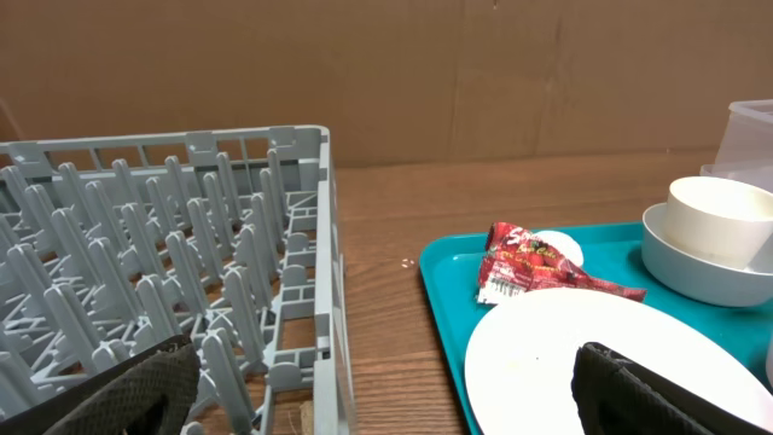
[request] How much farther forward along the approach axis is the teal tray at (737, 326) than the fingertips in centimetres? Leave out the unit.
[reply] 17.5
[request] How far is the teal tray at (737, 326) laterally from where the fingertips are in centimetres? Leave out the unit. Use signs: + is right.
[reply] +28.5
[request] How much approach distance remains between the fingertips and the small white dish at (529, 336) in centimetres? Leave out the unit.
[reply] 15.8
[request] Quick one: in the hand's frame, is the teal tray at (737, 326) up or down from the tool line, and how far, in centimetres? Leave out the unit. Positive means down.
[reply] +14.6
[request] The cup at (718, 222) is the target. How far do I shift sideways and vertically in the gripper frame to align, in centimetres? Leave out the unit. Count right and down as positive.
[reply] [+25.4, +6.2]
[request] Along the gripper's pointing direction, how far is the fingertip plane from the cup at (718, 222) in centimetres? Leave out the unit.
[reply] 19.6
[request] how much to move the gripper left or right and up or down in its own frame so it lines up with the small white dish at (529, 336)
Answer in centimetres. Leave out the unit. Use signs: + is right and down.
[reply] [+10.9, +13.9]
